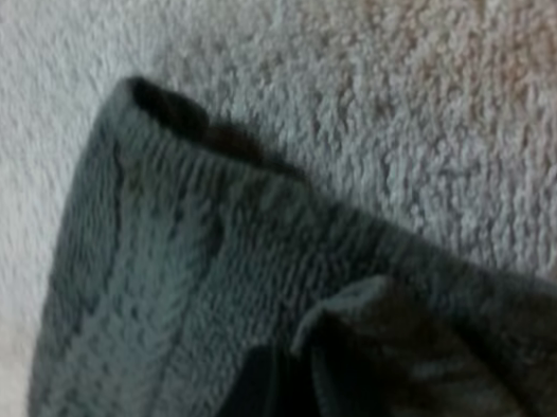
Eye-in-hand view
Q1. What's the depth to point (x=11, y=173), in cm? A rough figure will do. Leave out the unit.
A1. 22

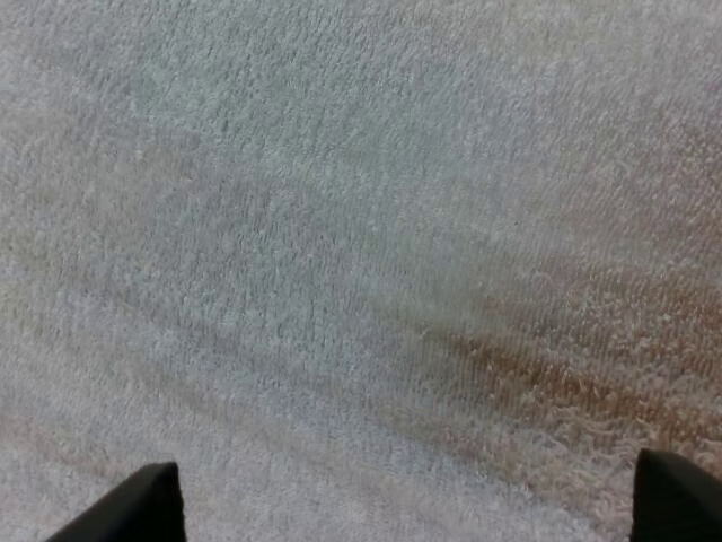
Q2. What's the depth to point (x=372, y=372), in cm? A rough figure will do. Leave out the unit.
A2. 30

